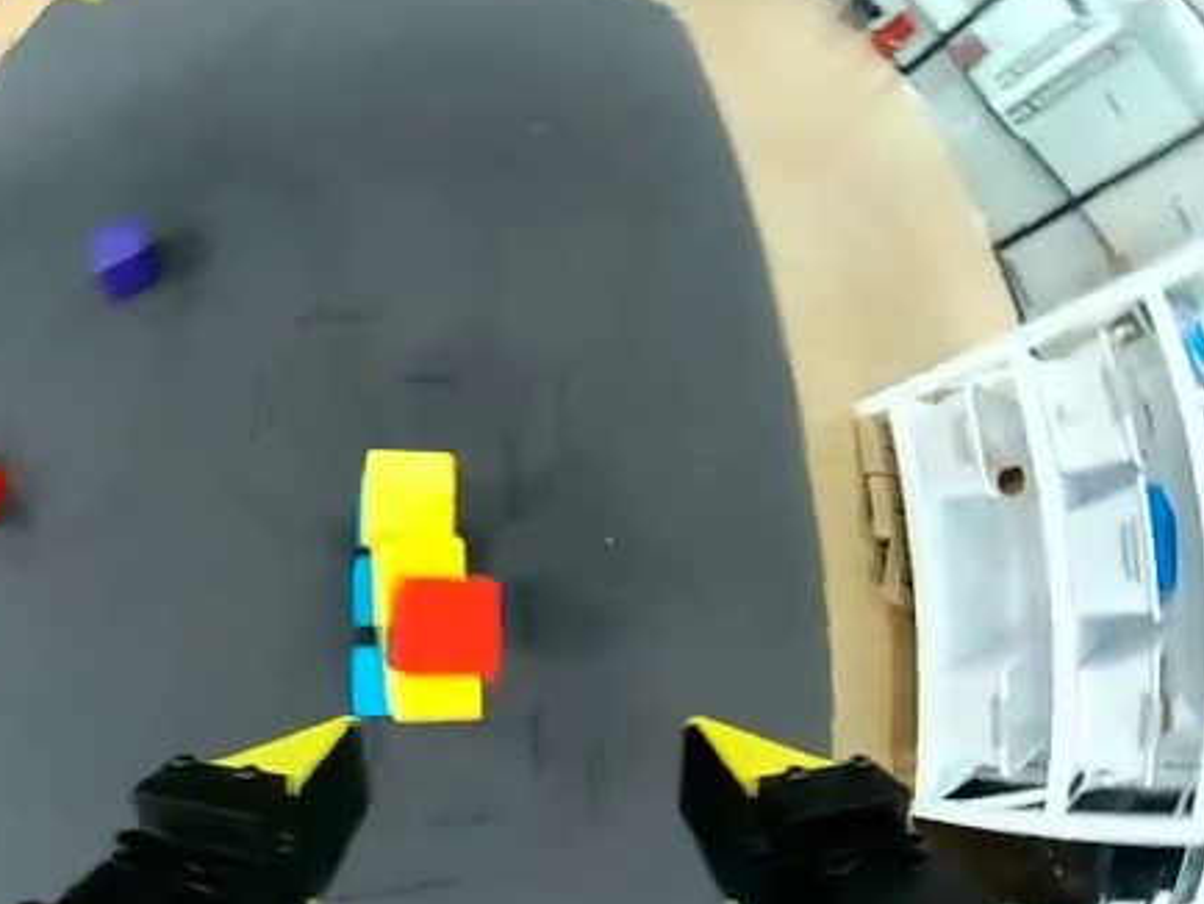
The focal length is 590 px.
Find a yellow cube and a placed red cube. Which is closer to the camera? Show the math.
Yellow cube: at (406, 483), depth ≈ 19.9 cm
Placed red cube: at (445, 619), depth ≈ 16.5 cm
Comparison: 16.5 < 19.9
Closer: placed red cube
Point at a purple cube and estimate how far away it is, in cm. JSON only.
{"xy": [129, 267], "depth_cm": 23.2}
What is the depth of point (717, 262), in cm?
39.0
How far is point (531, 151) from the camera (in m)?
0.354
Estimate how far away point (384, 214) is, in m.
0.309
